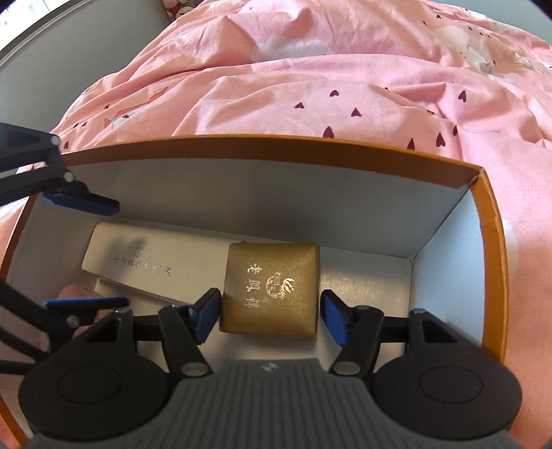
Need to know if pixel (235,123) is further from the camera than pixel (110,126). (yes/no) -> no
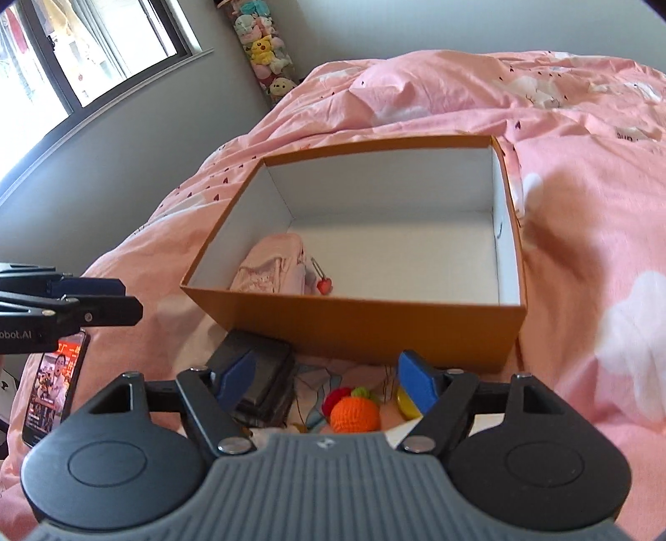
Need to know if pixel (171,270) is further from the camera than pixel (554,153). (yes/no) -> yes
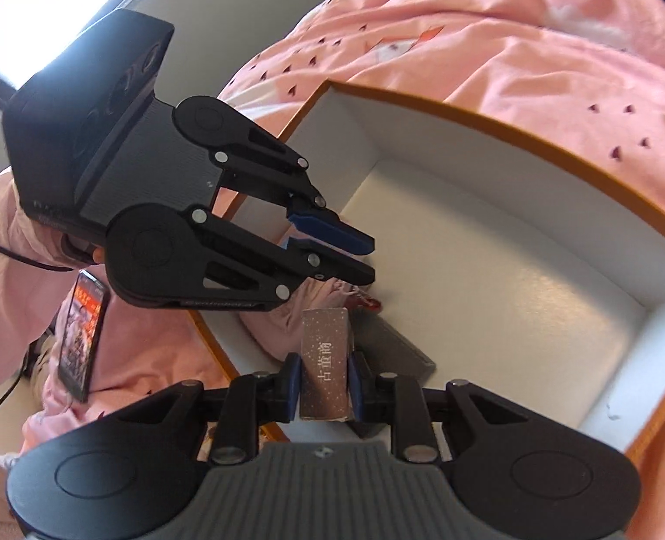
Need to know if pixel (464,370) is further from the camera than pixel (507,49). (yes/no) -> no
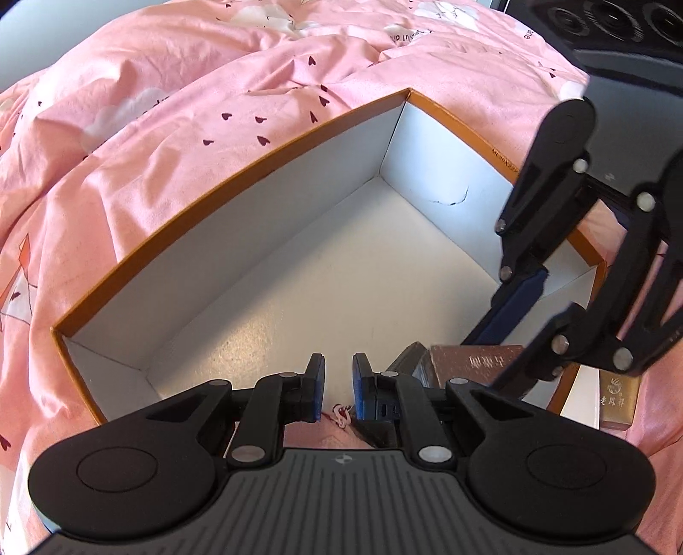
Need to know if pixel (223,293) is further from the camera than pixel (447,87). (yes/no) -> no
